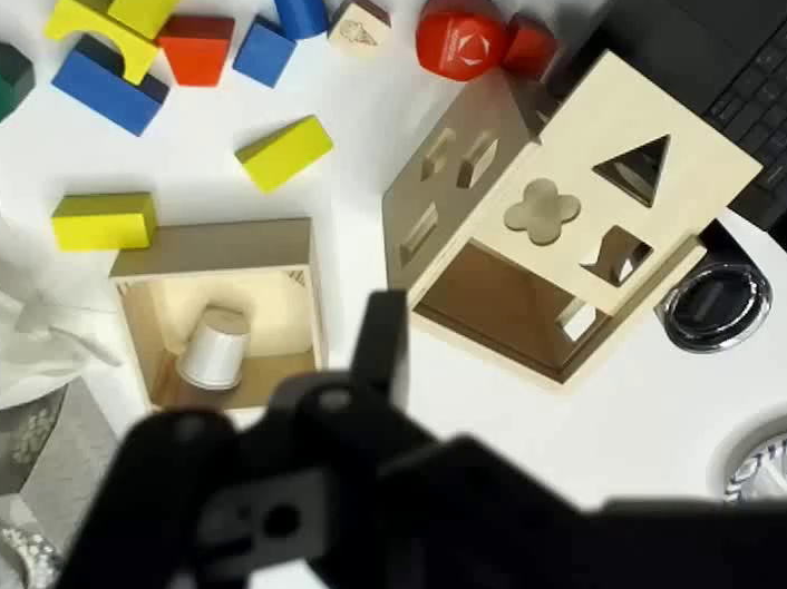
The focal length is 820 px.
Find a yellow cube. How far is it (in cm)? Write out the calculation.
Pixel: (279, 155)
Edge pixels: (248, 175), (321, 127)
Size in pixels = sqrt((321 - 248)**2 + (175 - 127)**2) = 87 px
Actual size ~ 5.9 cm
Distance from the camera = focal length * actual size / size in pixels = 820 * 5.9 / 87 = 55.6 cm
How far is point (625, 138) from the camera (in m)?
0.46
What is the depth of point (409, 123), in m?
0.58
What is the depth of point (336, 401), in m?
0.11
